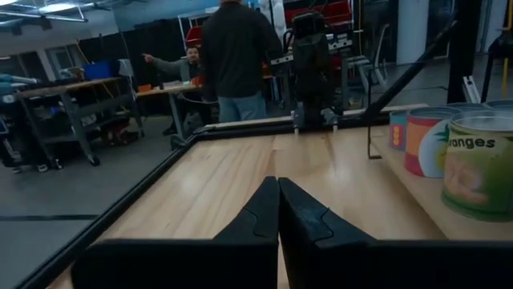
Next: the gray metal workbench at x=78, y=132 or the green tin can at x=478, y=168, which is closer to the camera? The green tin can
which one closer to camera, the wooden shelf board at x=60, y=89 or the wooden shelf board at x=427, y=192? The wooden shelf board at x=427, y=192
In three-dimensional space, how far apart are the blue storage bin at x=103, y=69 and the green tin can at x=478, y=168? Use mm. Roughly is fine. 4434 mm
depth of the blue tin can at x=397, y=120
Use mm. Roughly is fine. 441 mm
